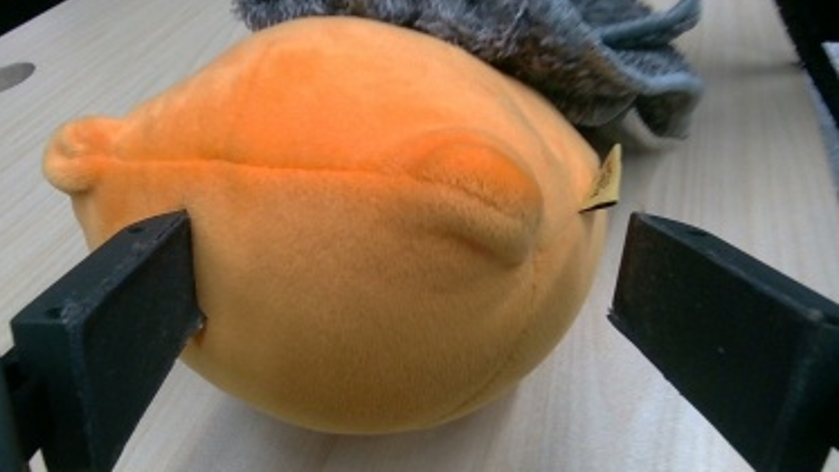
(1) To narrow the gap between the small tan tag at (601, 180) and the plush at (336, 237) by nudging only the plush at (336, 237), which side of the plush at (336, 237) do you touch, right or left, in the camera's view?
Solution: Left.
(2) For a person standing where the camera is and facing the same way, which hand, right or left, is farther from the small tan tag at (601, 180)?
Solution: Left.
